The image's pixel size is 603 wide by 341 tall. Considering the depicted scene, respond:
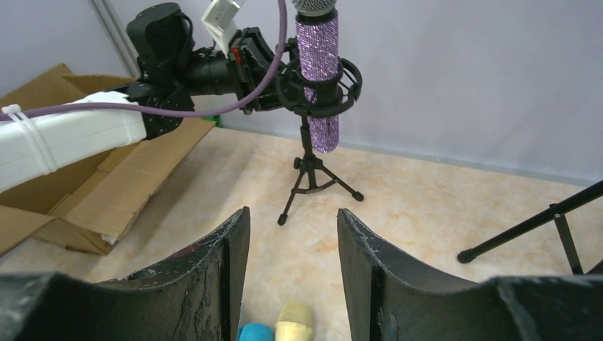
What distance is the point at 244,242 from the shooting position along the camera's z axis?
0.421ft

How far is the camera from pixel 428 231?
0.52 metres

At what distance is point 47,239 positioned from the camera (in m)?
0.57

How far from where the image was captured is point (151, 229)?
58.4 centimetres

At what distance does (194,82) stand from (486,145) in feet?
1.80

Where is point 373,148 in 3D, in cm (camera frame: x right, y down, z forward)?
(16.1, -5.3, 69.0)

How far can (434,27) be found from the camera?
0.50 m

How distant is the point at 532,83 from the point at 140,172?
2.207 feet

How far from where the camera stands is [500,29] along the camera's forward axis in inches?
18.41

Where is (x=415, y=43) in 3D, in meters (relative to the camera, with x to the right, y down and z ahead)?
(0.196, -0.222, 0.526)

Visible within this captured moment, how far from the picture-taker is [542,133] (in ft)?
1.80

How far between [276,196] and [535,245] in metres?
0.44

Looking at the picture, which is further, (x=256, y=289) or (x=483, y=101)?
(x=483, y=101)

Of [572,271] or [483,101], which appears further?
[483,101]

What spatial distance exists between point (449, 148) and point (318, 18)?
0.48 m

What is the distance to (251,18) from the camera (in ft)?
1.97

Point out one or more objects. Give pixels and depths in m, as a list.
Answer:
- stand (313,178): 0.567 m
